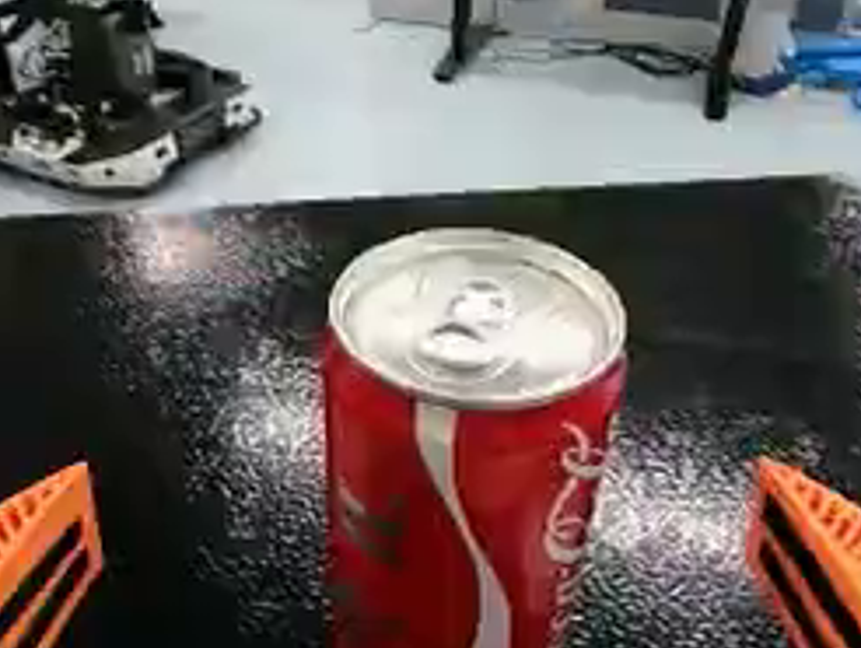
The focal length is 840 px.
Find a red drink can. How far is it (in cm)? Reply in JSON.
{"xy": [470, 373], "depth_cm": 14.6}
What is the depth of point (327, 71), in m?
2.819
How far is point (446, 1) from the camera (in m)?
3.135
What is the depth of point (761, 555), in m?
0.178
